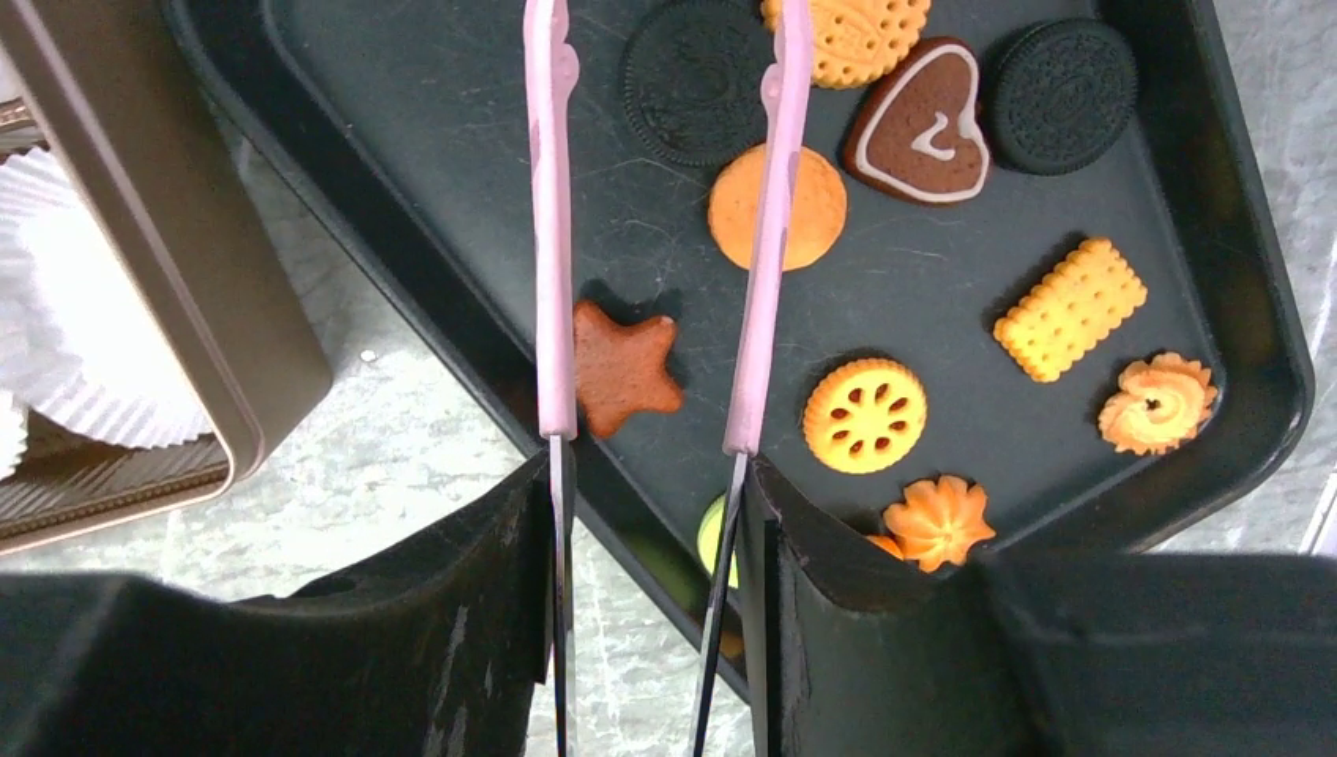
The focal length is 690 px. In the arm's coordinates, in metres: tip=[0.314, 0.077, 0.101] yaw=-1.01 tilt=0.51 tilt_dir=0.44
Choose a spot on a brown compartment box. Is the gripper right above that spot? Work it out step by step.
Brown compartment box: pixel (114, 101)
Where the gripper would land: (648, 346)
Error right in the picture ≈ -0.125 m
Error up in the picture ≈ 0.074 m
Picture right, in the arm's axes = (cos(yaw), sin(yaw)) = (cos(-1.01), sin(-1.01)) = (0.532, -0.847)
Picture up, in the arm's axes = (-sin(yaw), cos(yaw)) = (0.847, 0.532)
Move = error right · picture right + error up · picture up = -0.125 · (0.532, -0.847) + 0.074 · (0.847, 0.532) = (-0.004, 0.145) m
Target = tip + move = (0.314, 0.077) + (-0.004, 0.145) = (0.310, 0.222) m
Length of the move = √((-0.004)² + 0.145²) = 0.145 m
Lined up (within 0.02 m)? 0.145 ≥ 0.02, so no
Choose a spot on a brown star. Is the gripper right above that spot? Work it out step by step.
Brown star: pixel (625, 382)
Where the gripper would land: (648, 346)
Error right in the picture ≈ -0.008 m
Error up in the picture ≈ -0.013 m
Picture right, in the arm's axes = (cos(yaw), sin(yaw)) = (cos(-1.01), sin(-1.01)) = (0.532, -0.847)
Picture up, in the arm's axes = (-sin(yaw), cos(yaw)) = (0.847, 0.532)
Move = error right · picture right + error up · picture up = -0.008 · (0.532, -0.847) + (-0.013) · (0.847, 0.532) = (-0.015, 0.000) m
Target = tip + move = (0.314, 0.077) + (-0.015, 0.000) = (0.299, 0.077) m
Length of the move = √((-0.015)² + 0.000²) = 0.015 m
Lined up (within 0.02 m)? 0.015 < 0.02, so yes
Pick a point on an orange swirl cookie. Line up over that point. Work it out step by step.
Orange swirl cookie: pixel (1158, 410)
Where the gripper would land: (648, 346)
Error right in the picture ≈ 0.196 m
Error up in the picture ≈ -0.036 m
Picture right, in the arm's axes = (cos(yaw), sin(yaw)) = (cos(-1.01), sin(-1.01)) = (0.532, -0.847)
Picture up, in the arm's axes = (-sin(yaw), cos(yaw)) = (0.847, 0.532)
Move = error right · picture right + error up · picture up = 0.196 · (0.532, -0.847) + (-0.036) · (0.847, 0.532) = (0.074, -0.185) m
Target = tip + move = (0.314, 0.077) + (0.074, -0.185) = (0.388, -0.108) m
Length of the move = √(0.074² + (-0.185)²) = 0.199 m
Already lined up (within 0.02 m)? 0.199 ≥ 0.02, so no
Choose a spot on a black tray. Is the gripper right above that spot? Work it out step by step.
Black tray: pixel (369, 87)
Where the gripper would land: (648, 346)
Error right in the picture ≈ -0.080 m
Error up in the picture ≈ 0.079 m
Picture right, in the arm's axes = (cos(yaw), sin(yaw)) = (cos(-1.01), sin(-1.01)) = (0.532, -0.847)
Picture up, in the arm's axes = (-sin(yaw), cos(yaw)) = (0.847, 0.532)
Move = error right · picture right + error up · picture up = -0.080 · (0.532, -0.847) + 0.079 · (0.847, 0.532) = (0.024, 0.110) m
Target = tip + move = (0.314, 0.077) + (0.024, 0.110) = (0.338, 0.187) m
Length of the move = √(0.024² + 0.110²) = 0.113 m
Lined up (within 0.02 m)? 0.113 ≥ 0.02, so no
